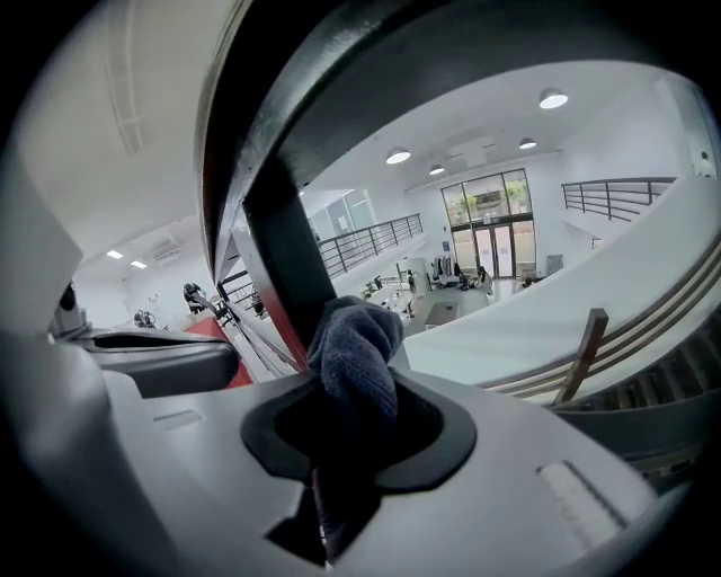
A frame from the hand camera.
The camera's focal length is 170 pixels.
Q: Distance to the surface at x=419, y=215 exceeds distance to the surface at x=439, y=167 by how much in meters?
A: approx. 2.44m
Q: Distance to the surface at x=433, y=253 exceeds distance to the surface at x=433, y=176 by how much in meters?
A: approx. 1.59m
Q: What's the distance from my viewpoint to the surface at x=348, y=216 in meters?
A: approx. 5.31m
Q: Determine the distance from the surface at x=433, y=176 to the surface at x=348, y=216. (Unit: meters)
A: approx. 3.53m
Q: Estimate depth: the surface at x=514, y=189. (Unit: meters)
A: approx. 4.34m
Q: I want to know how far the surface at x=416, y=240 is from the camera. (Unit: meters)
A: approx. 5.85m
